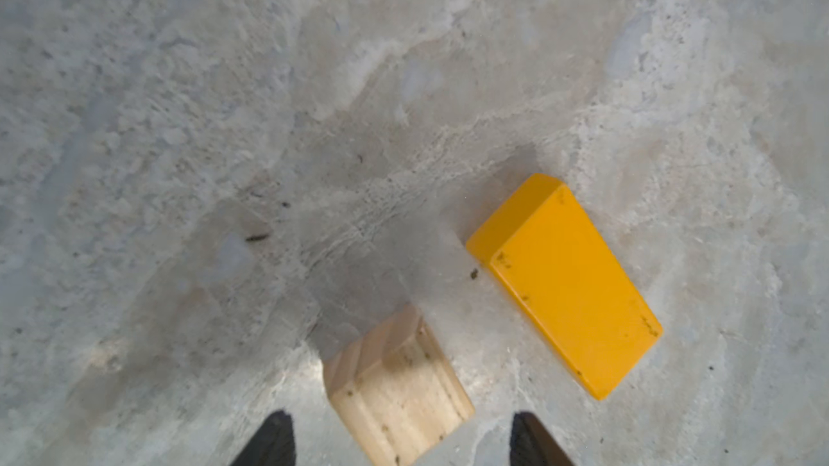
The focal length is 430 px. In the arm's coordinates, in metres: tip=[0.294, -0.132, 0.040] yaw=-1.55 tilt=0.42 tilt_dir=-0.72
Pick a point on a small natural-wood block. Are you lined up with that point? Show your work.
Small natural-wood block: at (398, 391)
Where the gripper would land: (391, 395)
Error right in the picture ≈ 0.002 m
Error up in the picture ≈ 0.001 m
Picture right, in the arm's axes = (cos(yaw), sin(yaw)) = (cos(-1.55), sin(-1.55)) = (0.021, -1.000)
Picture up, in the arm's axes = (-sin(yaw), cos(yaw)) = (1.000, 0.021)
Move = error right × picture right + error up × picture up = 0.002 × (0.021, -1.000) + 0.001 × (1.000, 0.021) = (0.001, -0.002) m
New position = tip + move = (0.294, -0.132) + (0.001, -0.002) = (0.295, -0.134) m
Length of the move = √(0.001² + (-0.002)²) = 0.002 m
Lined up (within 0.02 m)? 0.002 < 0.02, so yes
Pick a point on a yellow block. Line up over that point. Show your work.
Yellow block: at (563, 283)
Where the gripper would land: (391, 395)
Error right in the picture ≈ 0.047 m
Error up in the picture ≈ 0.022 m
Picture right, in the arm's axes = (cos(yaw), sin(yaw)) = (cos(-1.55), sin(-1.55)) = (0.021, -1.000)
Picture up, in the arm's axes = (-sin(yaw), cos(yaw)) = (1.000, 0.021)
Move = error right × picture right + error up × picture up = 0.047 × (0.021, -1.000) + 0.022 × (1.000, 0.021) = (0.023, -0.047) m
New position = tip + move = (0.294, -0.132) + (0.023, -0.047) = (0.317, -0.179) m
Length of the move = √(0.023² + (-0.047)²) = 0.052 m
Lined up before moving (within 0.02 m)? 0.052 ≥ 0.02, so no
